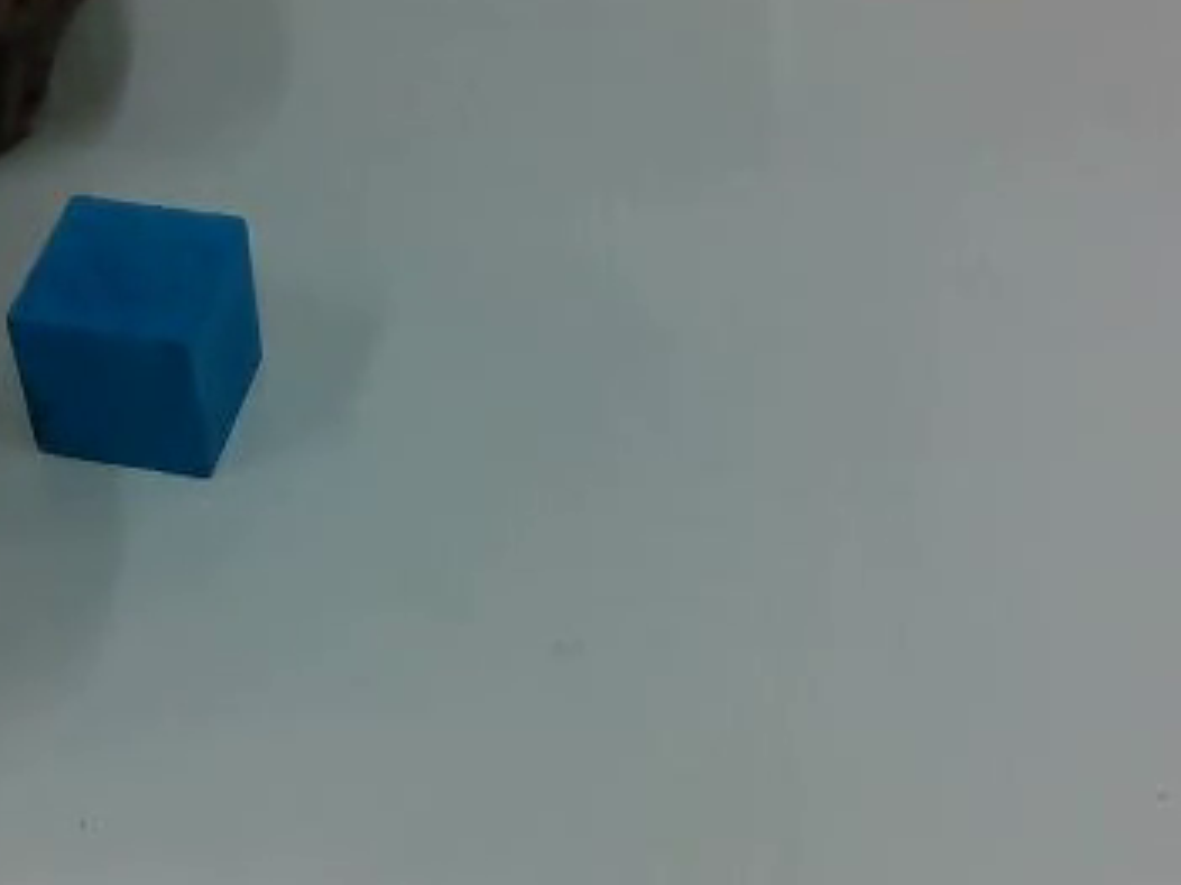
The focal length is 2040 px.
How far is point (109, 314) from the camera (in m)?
0.51
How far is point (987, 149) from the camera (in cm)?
60.0
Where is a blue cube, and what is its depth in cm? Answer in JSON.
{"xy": [132, 317], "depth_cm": 50.6}
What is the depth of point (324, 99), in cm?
63.9
